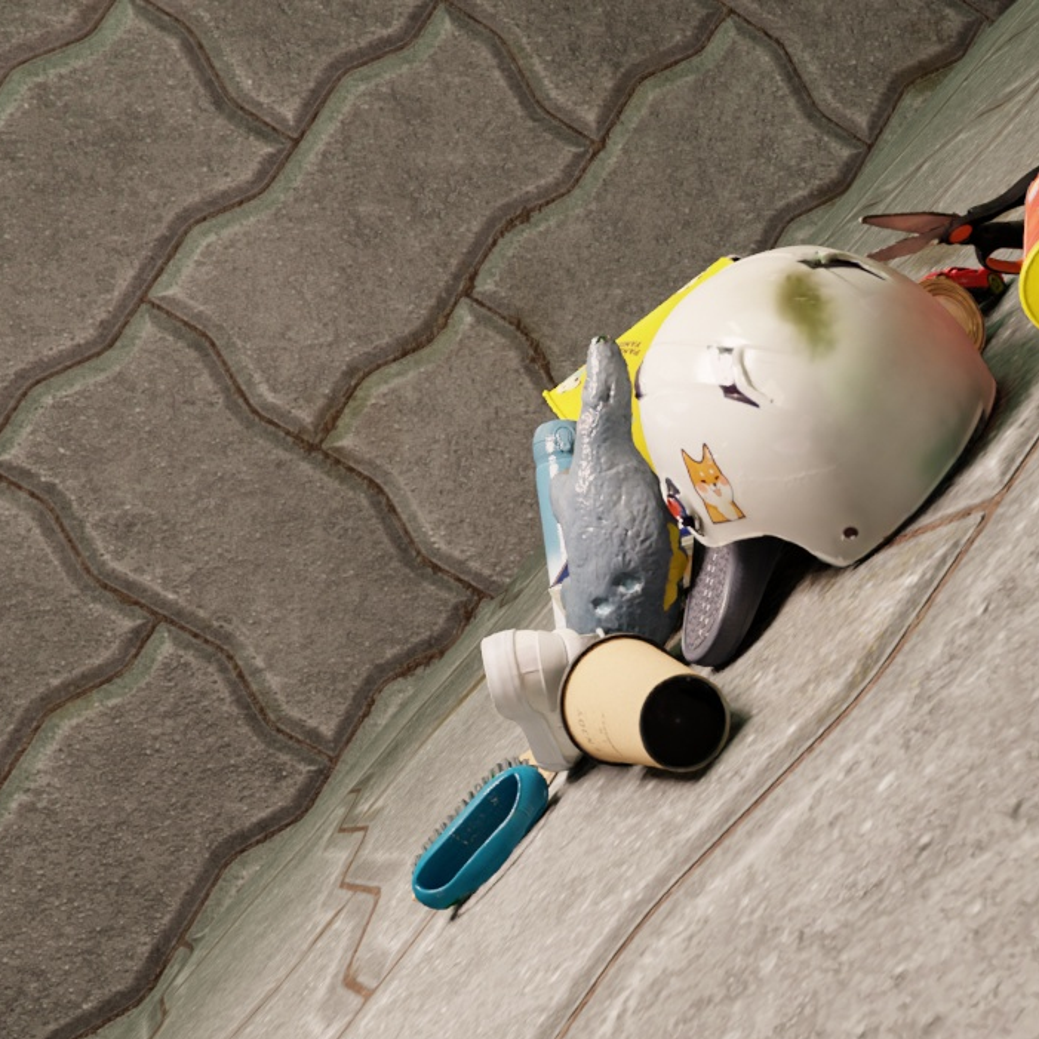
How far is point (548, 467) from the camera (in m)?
1.355
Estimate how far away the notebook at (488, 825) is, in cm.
125.8
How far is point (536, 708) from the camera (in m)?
1.016
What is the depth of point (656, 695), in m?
0.850
